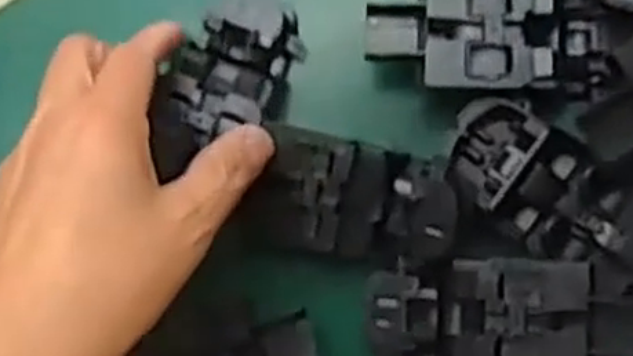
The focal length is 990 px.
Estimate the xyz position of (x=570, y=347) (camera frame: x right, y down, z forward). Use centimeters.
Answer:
(8.9, 6.0, 35.3)

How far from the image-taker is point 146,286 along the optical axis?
0.31 meters

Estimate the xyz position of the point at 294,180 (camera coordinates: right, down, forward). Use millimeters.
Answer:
(-8, 1, 372)

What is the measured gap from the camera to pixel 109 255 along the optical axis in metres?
0.30

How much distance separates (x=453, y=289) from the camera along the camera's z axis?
367mm

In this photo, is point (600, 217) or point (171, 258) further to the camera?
point (600, 217)

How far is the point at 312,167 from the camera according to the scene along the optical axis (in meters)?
0.37

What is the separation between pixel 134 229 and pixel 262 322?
0.261ft

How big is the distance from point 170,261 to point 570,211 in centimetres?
15.5

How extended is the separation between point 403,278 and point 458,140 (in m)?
0.06

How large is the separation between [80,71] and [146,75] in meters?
0.03

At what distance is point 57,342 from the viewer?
28.9 centimetres

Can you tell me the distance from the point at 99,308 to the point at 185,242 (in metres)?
0.04

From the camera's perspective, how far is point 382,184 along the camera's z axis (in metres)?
0.36

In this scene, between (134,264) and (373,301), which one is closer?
(134,264)

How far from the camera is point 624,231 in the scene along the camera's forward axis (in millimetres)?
370

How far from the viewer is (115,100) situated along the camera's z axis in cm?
32.4

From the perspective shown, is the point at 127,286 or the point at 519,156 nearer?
the point at 127,286

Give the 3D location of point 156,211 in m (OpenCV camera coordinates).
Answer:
(-0.051, 0.011, 0.315)

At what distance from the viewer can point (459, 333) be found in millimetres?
364

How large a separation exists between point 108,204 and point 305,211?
89 mm
